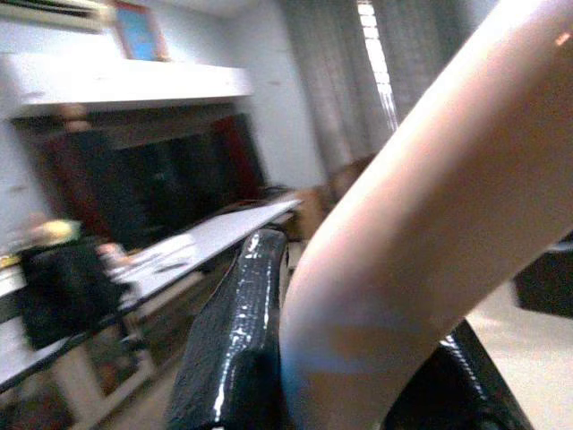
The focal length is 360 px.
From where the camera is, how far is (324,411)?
0.061 metres

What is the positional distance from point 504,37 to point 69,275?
1065 mm

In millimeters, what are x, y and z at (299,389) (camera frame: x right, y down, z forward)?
(3, 30, 61)

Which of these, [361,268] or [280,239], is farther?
[280,239]

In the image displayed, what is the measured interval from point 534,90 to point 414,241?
0.031 m

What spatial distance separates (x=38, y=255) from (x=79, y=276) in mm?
116

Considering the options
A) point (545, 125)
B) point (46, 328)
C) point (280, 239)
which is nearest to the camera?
point (545, 125)

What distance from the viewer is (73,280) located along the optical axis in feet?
3.055

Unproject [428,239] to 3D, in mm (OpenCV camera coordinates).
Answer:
(26, 5, 65)

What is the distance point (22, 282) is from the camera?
970 millimetres

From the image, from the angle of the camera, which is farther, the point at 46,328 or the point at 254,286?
the point at 46,328

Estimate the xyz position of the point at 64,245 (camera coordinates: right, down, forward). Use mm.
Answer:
(-578, 90, 951)

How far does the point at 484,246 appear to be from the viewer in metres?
0.063

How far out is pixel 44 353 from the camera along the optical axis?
3.074 feet

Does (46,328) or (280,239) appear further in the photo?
(46,328)

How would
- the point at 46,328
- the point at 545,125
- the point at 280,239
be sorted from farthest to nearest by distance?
the point at 46,328 → the point at 280,239 → the point at 545,125

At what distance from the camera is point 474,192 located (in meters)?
0.061

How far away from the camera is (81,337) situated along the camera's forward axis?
0.986 m

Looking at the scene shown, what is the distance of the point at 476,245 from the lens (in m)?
0.063

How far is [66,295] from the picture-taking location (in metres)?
0.942

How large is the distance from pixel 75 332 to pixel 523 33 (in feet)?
3.828

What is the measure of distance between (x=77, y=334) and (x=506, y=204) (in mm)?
1152
